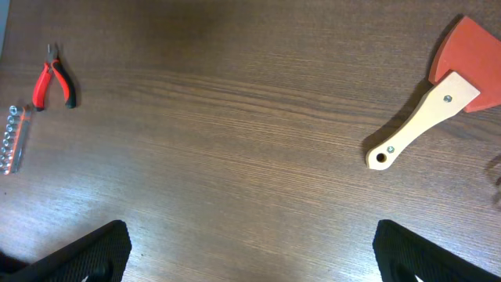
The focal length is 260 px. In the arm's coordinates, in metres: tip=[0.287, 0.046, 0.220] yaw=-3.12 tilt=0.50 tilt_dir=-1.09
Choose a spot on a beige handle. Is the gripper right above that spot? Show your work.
Beige handle: pixel (452, 93)
Where the gripper would land: (291, 171)
Gap right in the picture ≈ 0.168 m
Gap up in the picture ≈ 0.087 m
Picture right, in the arm's axes = (cos(yaw), sin(yaw)) = (cos(-3.12), sin(-3.12)) = (-1.000, -0.022)
Picture up, in the arm's axes = (-sin(yaw), cos(yaw)) = (0.022, -1.000)
Move = gap right · picture right + gap up · picture up = 0.168 · (-1.000, -0.022) + 0.087 · (0.022, -1.000) = (-0.166, -0.091) m
Target = tip + move = (0.287, 0.046) + (-0.166, -0.091) = (0.121, -0.045) m
Length of the move = √((-0.166)² + (-0.091)²) = 0.189 m
Lined up (within 0.02 m)? 0.189 ≥ 0.02, so no
